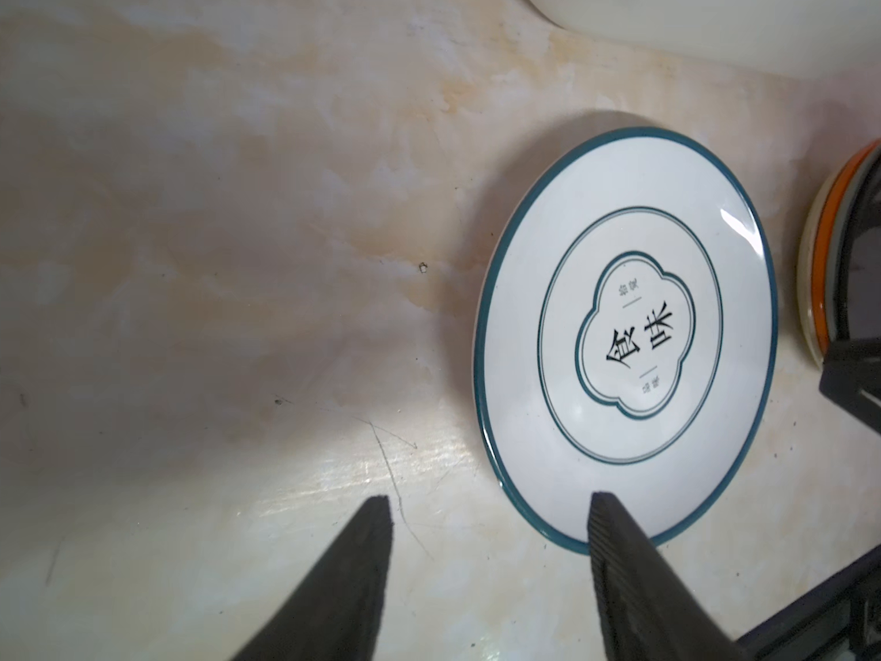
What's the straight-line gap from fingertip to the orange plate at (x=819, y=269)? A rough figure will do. The orange plate at (x=819, y=269) lies roughly 24 cm from the fingertips.
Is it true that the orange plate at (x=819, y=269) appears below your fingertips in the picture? No.
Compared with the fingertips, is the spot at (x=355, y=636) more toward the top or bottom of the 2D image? The spot at (x=355, y=636) is closer to the bottom edge than the fingertips.
